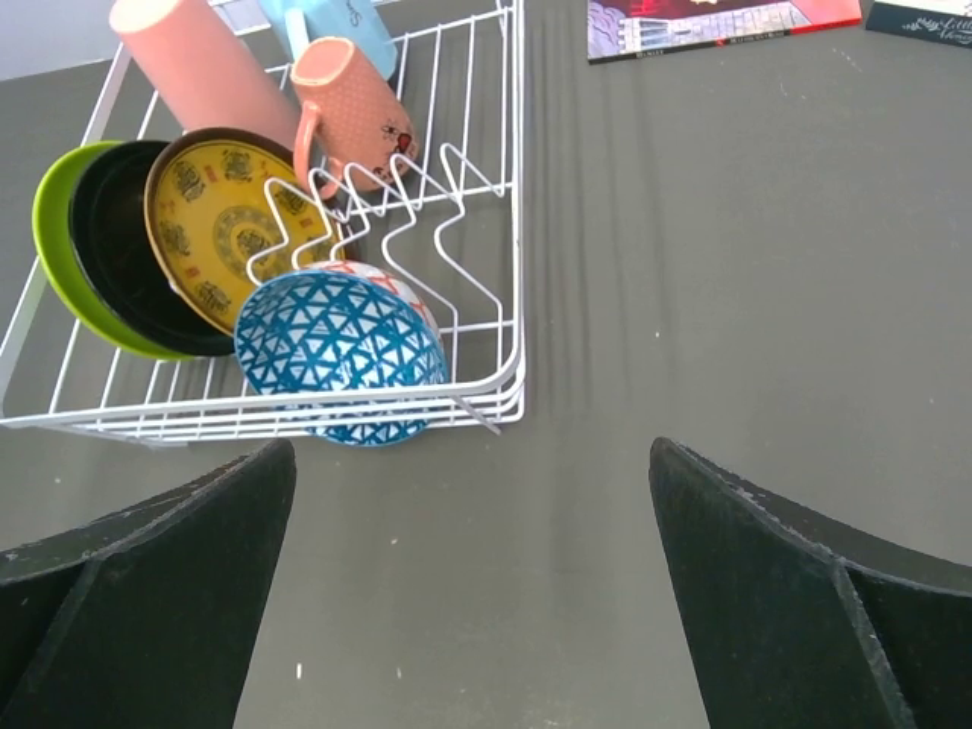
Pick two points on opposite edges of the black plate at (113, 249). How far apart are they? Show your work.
Physical size ~ 12.6 cm
Opposite edges: (105, 152), (171, 348)
Size in the image = sqrt((171 - 105)**2 + (348 - 152)**2) = 207 px
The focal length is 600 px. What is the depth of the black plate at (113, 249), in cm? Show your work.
Distance = focal length * physical size / size in the image = 600 * 12.6 / 207 = 36.5 cm
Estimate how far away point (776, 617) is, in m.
0.086
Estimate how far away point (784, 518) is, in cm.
9.3
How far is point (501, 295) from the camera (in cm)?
41.1
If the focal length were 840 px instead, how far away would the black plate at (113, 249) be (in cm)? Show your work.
Distance = focal length * physical size / size in the image = 840 * 12.6 / 207 = 51.1 cm
